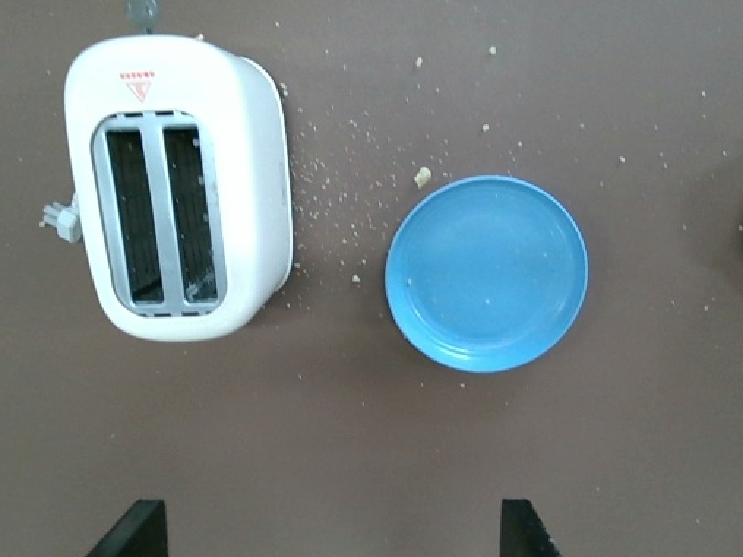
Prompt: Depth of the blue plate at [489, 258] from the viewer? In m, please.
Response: 0.569

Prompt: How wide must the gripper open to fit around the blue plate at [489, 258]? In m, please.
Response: 0.197

